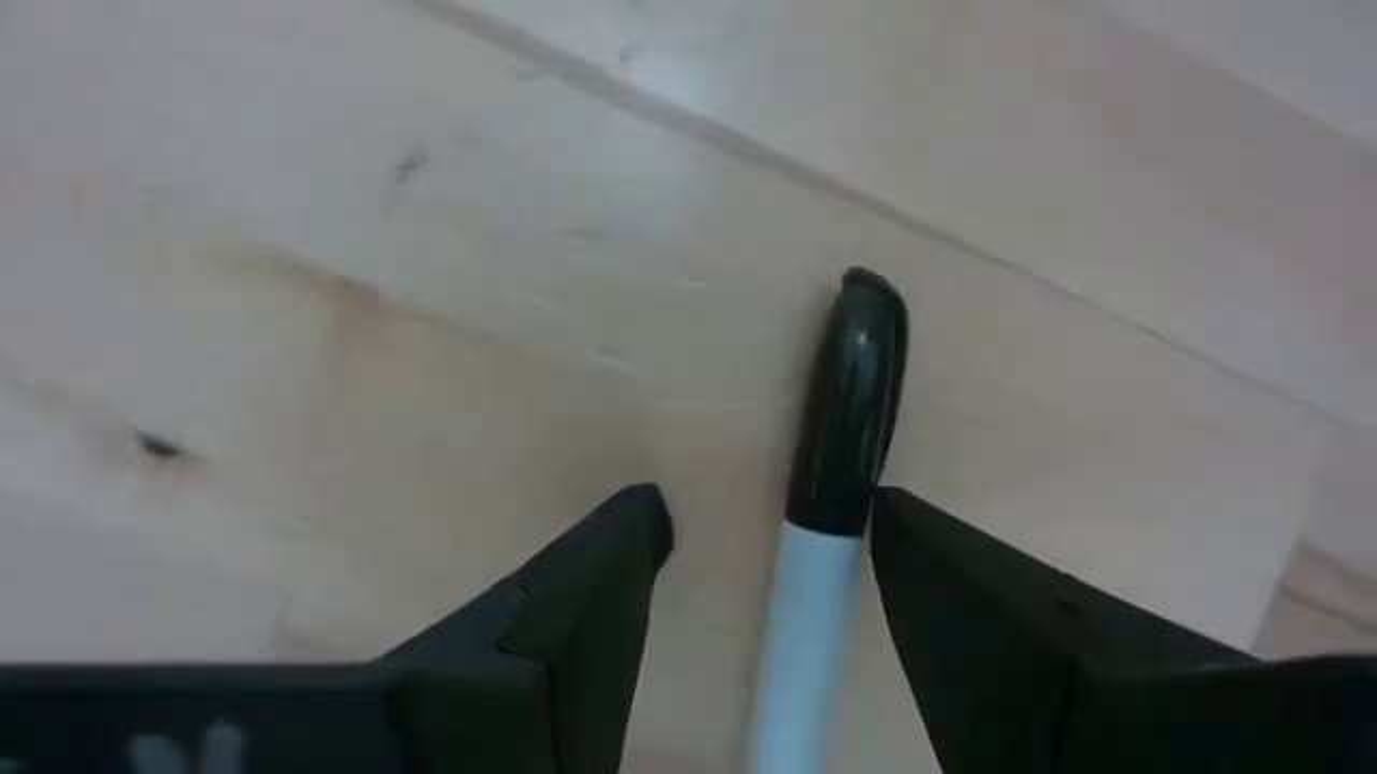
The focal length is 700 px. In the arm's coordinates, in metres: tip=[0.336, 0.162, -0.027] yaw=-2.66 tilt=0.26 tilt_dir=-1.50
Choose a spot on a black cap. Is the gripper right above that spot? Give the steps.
Black cap: pixel (829, 484)
Spot straight below the gripper: (758, 509)
Offset right in the image ≈ 0.006 m
Offset up in the image ≈ 0.008 m
Image right, in the arm's axes = (cos(yaw), sin(yaw)) = (cos(-2.66), sin(-2.66)) = (-0.886, -0.463)
Image up, in the arm's axes = (-sin(yaw), cos(yaw)) = (0.463, -0.886)
Move = offset right × image right + offset up × image up = 0.006 × (-0.886, -0.463) + 0.008 × (0.463, -0.886) = (-0.002, -0.010) m
Goal = tip + move = (0.336, 0.162) + (-0.002, -0.010) = (0.334, 0.152) m
Length of the move = √((-0.002)² + (-0.010)²) = 0.010 m
Lined up (within 0.02 m)? 0.010 < 0.02, so yes
